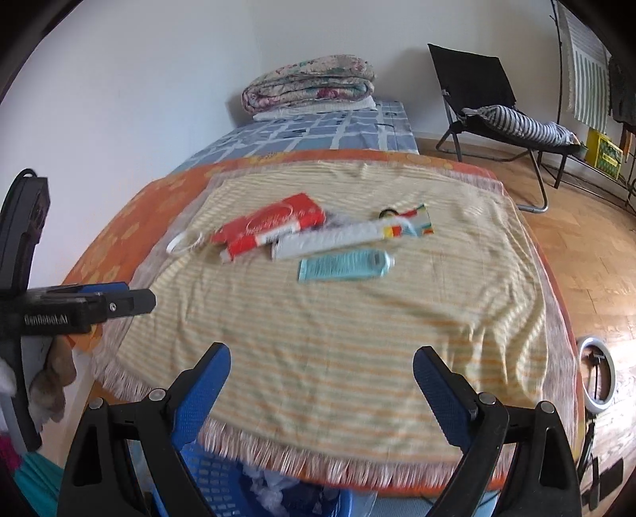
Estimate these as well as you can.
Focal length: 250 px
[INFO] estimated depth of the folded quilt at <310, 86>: 1006 mm
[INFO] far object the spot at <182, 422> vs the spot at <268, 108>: the spot at <268, 108>
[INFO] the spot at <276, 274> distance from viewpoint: 291 mm
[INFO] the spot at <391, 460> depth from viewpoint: 148 mm
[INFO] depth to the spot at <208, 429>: 180 mm
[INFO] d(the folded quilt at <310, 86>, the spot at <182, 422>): 1417 mm
